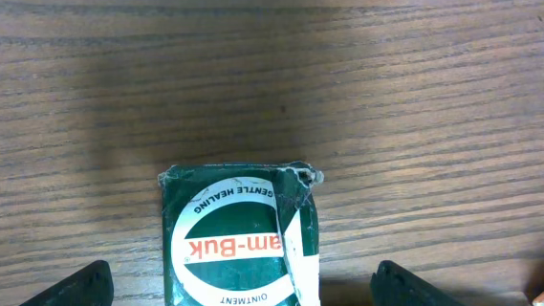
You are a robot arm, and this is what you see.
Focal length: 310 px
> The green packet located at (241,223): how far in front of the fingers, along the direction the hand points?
2.7 cm
